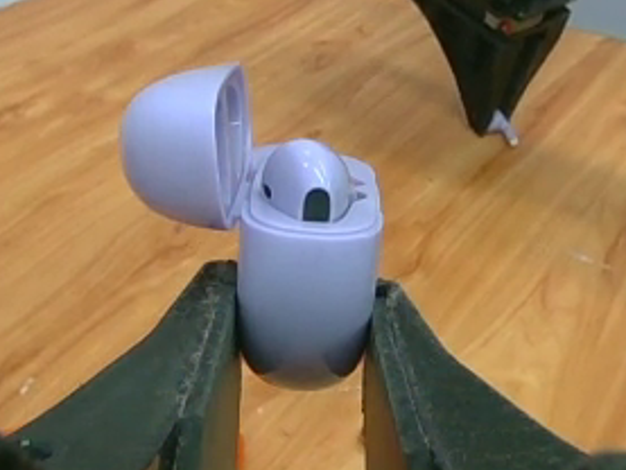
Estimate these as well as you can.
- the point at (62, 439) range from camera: 79 millimeters.
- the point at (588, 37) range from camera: 707 millimeters.
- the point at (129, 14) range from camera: 732 millimeters.
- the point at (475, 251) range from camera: 479 millimeters.
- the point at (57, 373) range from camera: 403 millimeters.
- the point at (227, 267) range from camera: 145 millimeters.
